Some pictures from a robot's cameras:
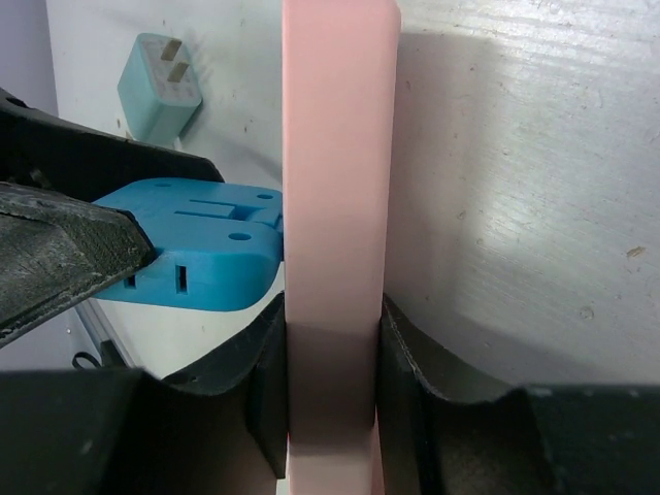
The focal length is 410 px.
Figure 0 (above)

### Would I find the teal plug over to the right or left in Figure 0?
left

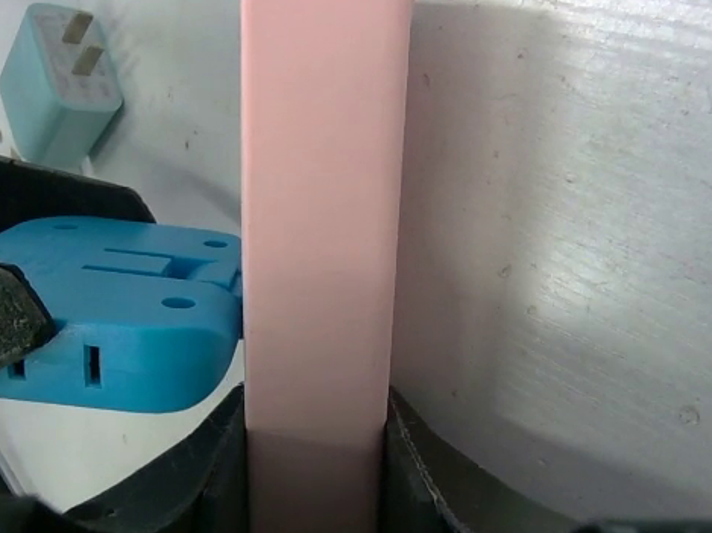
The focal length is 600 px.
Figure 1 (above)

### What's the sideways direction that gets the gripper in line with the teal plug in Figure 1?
left

